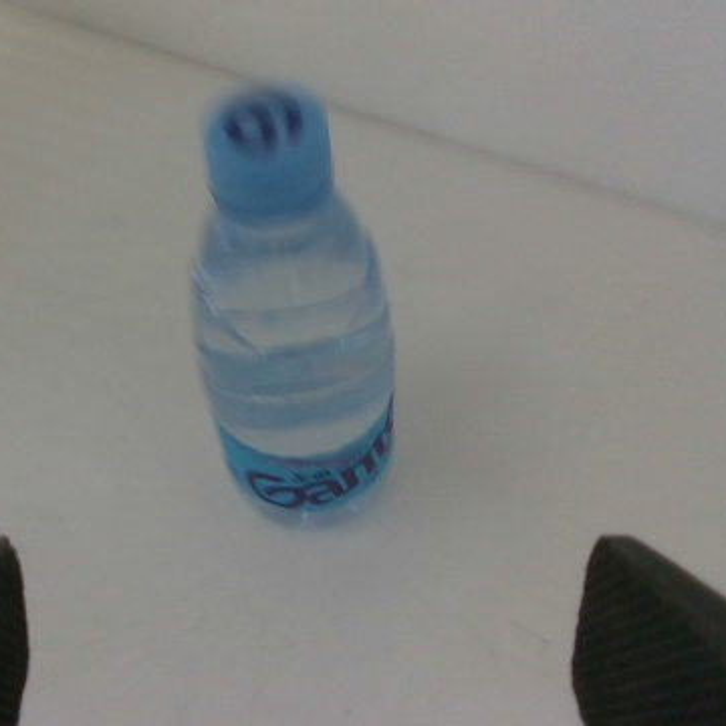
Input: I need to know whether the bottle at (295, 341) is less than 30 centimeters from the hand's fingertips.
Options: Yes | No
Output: Yes
